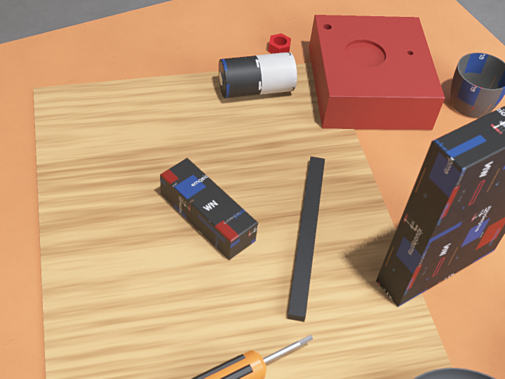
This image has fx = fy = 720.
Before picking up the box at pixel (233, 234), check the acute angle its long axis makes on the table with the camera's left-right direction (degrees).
47
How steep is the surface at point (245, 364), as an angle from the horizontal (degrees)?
8
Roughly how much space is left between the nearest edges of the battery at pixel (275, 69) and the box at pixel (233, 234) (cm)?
8
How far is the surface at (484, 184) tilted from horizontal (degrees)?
90
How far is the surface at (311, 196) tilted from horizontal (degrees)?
0
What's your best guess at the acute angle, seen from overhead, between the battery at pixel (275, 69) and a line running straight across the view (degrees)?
13
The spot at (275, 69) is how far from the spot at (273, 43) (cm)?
6
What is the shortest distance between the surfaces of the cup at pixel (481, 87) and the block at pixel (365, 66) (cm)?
2
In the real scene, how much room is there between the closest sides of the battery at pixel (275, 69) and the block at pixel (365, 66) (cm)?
2
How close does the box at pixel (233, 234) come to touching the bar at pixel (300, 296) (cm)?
3
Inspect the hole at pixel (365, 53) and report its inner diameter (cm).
4
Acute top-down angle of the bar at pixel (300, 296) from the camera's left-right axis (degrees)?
81
